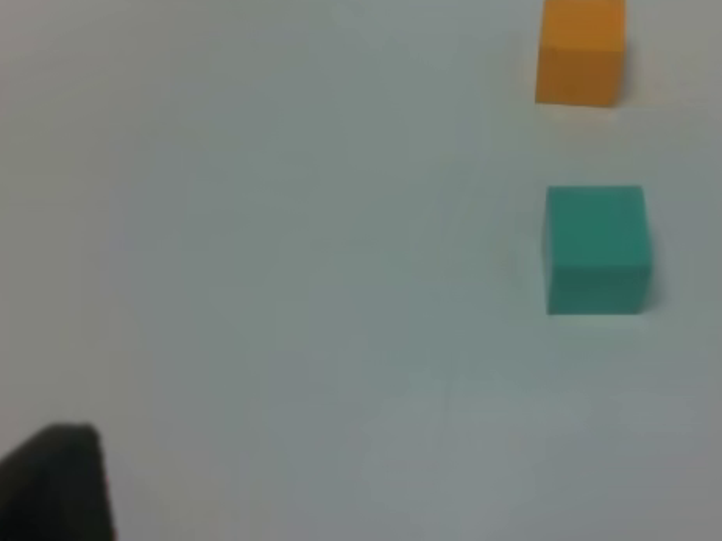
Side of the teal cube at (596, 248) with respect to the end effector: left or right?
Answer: For the teal cube at (596, 248), it's right.
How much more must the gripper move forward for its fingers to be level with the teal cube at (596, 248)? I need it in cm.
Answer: 24.8 centimetres more.
